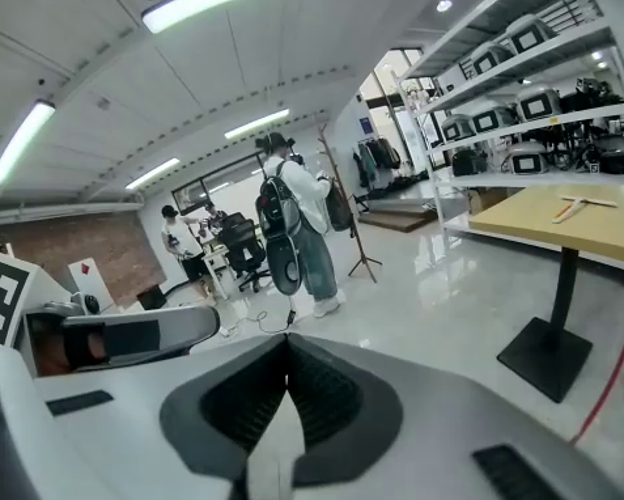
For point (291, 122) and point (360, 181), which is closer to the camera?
point (291, 122)

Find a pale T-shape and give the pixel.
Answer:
(578,203)

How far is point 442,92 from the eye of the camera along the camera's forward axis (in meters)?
1.66

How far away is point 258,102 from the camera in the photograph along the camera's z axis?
2638mm

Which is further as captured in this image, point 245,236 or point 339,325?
point 245,236

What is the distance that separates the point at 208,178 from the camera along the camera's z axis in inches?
162.25

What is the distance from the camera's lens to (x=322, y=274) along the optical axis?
1.56m

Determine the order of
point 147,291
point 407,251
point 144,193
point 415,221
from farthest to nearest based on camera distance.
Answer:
point 144,193 > point 147,291 > point 415,221 > point 407,251

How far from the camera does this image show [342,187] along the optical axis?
1.77 metres

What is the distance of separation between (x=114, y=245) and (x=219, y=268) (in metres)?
2.23

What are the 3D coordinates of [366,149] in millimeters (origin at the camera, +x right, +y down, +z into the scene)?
(1346, -2354, 4315)

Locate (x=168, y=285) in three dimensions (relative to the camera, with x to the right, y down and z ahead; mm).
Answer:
(-3652, 976, 4253)

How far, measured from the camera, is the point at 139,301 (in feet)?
9.70

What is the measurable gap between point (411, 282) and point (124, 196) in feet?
17.56

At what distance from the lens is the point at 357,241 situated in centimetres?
196.0

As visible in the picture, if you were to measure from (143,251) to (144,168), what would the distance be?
6.635 feet

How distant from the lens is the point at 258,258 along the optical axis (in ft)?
8.77

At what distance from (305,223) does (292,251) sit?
0.775 feet
